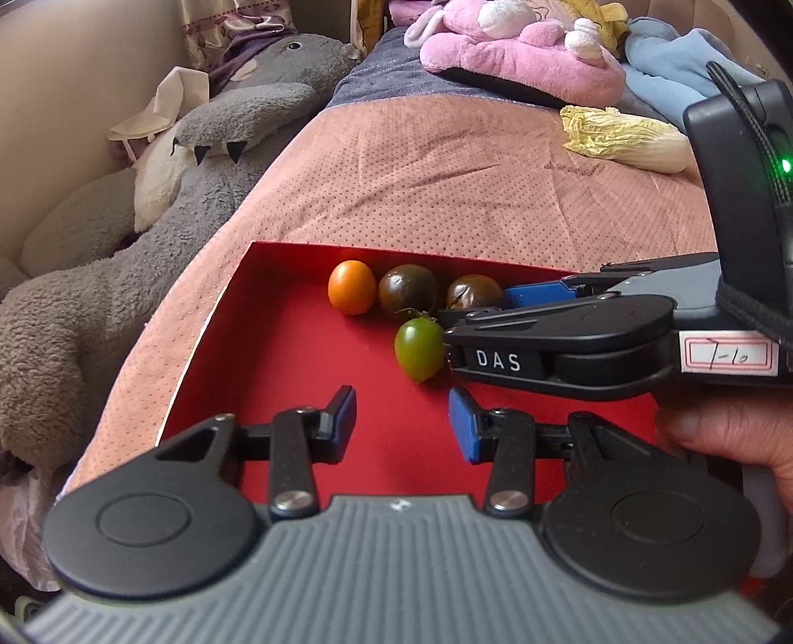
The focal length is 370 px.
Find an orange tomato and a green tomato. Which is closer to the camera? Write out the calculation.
Orange tomato: at (352, 288), depth ≈ 21.5 cm
Green tomato: at (419, 349), depth ≈ 19.0 cm
Comparison: 19.0 < 21.5
Closer: green tomato
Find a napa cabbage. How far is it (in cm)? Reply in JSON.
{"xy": [627, 139], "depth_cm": 38.9}
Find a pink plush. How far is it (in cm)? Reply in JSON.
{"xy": [521, 50], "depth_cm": 45.9}
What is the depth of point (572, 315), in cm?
11.3
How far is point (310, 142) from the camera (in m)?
0.41
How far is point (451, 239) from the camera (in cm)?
28.7
